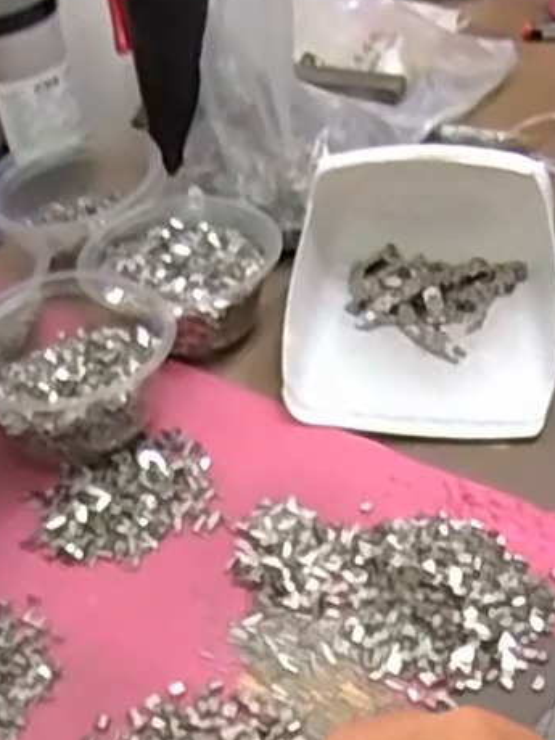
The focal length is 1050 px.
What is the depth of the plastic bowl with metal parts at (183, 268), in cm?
64.9
